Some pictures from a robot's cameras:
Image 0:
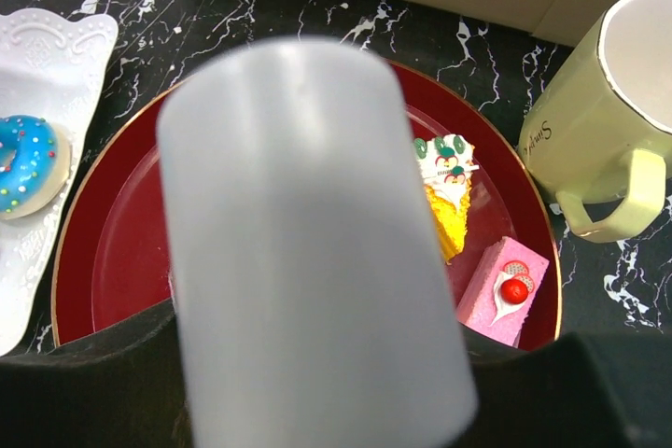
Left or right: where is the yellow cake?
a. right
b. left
a.
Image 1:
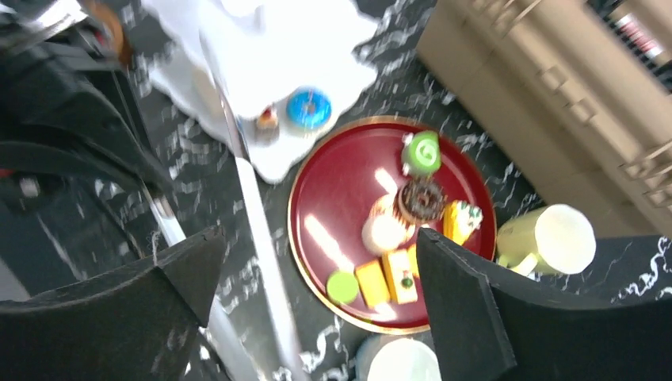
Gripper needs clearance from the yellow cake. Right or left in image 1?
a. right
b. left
b.
